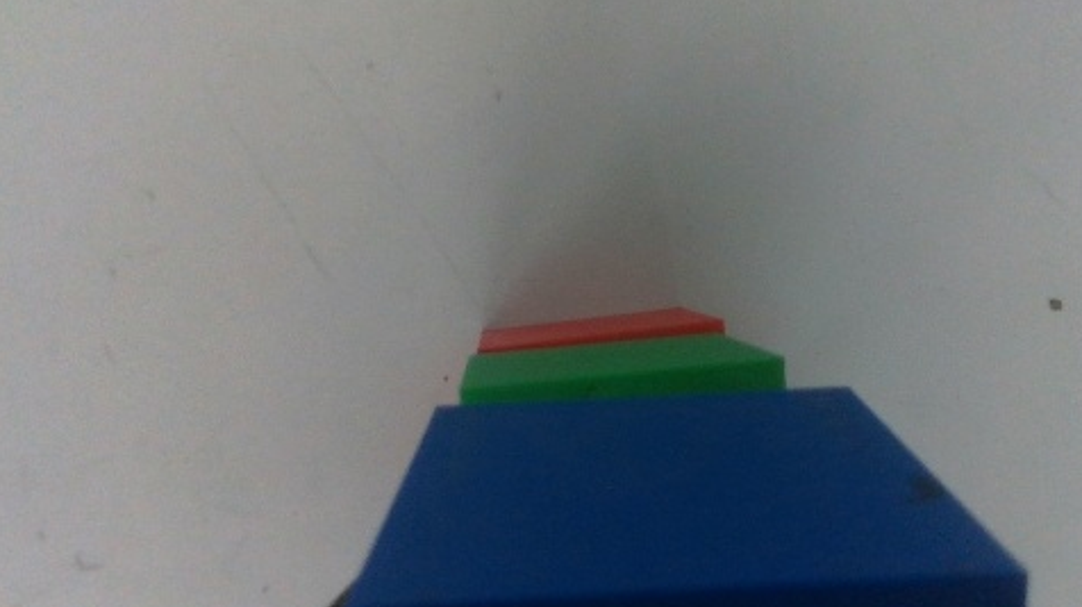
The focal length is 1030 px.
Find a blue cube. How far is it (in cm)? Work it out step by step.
Location: (685, 583)
Edge pixels: (357, 579), (1023, 576)
Span in the image = √((1023 − 357)² + (579 − 576)²) = 666 px
True span ≈ 6.5 cm
Depth = focal length × true span / span in the image = 1030 × 6.5 / 666 = 10.1 cm
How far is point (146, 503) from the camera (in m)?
0.24
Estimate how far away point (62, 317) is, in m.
0.24
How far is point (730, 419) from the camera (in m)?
0.15
